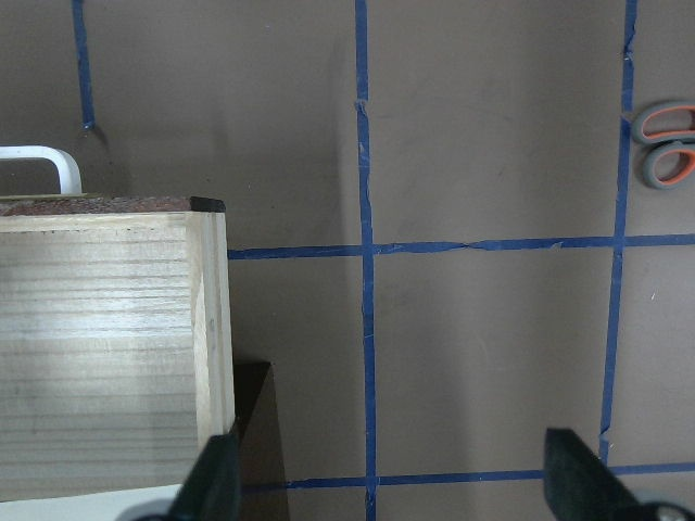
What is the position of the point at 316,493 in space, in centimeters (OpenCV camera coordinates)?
(-3.4, 23.9, 51.7)

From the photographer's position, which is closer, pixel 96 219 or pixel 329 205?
pixel 96 219

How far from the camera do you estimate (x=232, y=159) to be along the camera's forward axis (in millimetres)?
458

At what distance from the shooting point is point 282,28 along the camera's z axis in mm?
440

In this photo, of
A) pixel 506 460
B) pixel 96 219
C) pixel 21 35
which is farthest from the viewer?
pixel 506 460

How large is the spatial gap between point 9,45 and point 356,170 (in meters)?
0.324

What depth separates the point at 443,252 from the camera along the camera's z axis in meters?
0.477

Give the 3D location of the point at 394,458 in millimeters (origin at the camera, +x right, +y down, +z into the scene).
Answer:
(46, 201, 513)

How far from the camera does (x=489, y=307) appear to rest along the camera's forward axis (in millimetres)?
487

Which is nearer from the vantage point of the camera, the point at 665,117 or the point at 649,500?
the point at 665,117

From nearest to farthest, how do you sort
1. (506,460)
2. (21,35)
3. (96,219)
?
(96,219) → (21,35) → (506,460)

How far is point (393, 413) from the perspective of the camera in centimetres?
50.4

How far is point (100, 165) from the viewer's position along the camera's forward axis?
45.8 centimetres

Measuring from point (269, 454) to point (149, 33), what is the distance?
38.4 centimetres

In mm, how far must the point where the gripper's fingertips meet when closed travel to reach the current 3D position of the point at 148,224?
225

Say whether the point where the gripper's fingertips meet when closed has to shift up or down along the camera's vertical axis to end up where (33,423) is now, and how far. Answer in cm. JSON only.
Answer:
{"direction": "down", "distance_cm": 6.2}

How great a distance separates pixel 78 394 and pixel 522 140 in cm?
42.1

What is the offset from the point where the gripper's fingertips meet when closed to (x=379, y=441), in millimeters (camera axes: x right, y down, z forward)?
(18, 125, 349)

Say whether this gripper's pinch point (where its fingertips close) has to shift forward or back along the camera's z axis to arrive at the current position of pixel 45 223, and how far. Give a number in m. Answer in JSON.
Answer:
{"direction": "forward", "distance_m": 0.144}

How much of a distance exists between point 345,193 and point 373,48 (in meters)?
0.129

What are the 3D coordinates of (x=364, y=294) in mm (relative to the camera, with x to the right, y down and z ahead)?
(14, 33, 483)

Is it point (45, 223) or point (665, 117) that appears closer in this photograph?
point (45, 223)

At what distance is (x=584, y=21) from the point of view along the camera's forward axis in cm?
44.4

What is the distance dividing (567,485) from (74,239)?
34.3 centimetres

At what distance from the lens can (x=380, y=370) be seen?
49.6cm

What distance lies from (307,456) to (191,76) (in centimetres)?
37.9

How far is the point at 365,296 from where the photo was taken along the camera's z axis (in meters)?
0.483
